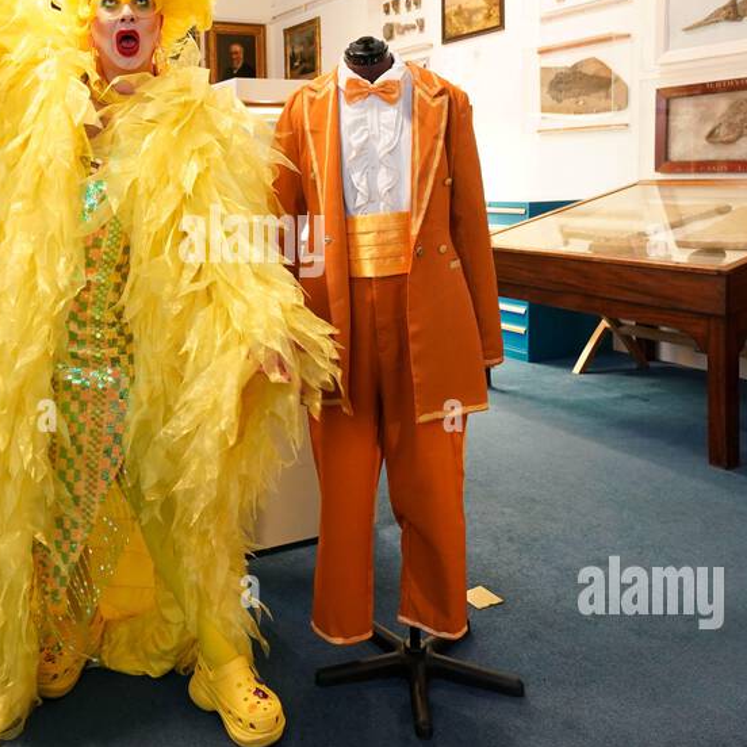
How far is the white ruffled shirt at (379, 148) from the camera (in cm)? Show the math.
Edge pixels: (395, 62), (398, 213)
Real size ≈ 34.9 cm
Size in the image = √((398 − 395)² + (213 − 62)²) = 151 px
Focal length ≈ 850 px
Distance = focal length × real size / size in the image = 850 × 34.9 / 151 = 196.5 cm
